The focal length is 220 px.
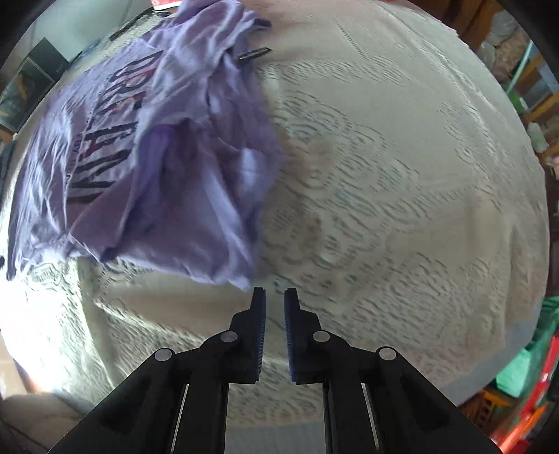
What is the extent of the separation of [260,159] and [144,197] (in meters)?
0.088

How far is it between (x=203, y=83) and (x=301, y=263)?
17.8 cm

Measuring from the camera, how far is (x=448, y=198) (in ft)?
0.416

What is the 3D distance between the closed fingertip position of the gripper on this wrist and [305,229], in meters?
0.045

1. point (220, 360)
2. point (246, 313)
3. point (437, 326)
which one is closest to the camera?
point (220, 360)

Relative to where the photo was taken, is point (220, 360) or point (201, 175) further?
point (201, 175)

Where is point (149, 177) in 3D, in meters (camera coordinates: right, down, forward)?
(-0.093, -0.045, 0.135)

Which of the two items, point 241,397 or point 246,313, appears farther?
point 241,397

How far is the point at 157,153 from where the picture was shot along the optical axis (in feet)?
0.449

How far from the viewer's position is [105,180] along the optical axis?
0.145 m

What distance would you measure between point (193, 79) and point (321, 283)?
21.0 cm

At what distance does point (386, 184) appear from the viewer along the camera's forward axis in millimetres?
131

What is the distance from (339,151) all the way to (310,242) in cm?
6.6

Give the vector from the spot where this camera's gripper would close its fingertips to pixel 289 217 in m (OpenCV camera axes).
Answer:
(0.007, -0.049, 0.002)

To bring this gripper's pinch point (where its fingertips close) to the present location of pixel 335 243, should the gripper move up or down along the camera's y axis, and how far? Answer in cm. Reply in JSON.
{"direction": "up", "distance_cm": 3.3}

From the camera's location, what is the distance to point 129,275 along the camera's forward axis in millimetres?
134

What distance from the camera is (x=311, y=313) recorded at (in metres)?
0.092

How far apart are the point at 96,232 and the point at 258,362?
5.79 inches

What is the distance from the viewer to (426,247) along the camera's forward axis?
0.404 ft

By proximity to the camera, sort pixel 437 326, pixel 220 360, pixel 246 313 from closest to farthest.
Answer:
pixel 220 360, pixel 246 313, pixel 437 326

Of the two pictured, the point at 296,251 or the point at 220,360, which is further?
the point at 296,251

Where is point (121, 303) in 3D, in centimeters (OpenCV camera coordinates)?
(-12.0, 5.1, 13.0)

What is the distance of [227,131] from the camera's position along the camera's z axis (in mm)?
140

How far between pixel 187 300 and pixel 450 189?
21.4 centimetres

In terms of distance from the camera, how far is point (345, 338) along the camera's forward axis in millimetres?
118

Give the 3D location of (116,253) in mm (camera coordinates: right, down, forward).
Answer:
(-115, 11, 125)

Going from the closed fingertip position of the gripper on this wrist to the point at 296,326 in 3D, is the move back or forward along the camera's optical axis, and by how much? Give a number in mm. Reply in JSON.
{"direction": "back", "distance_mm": 44}
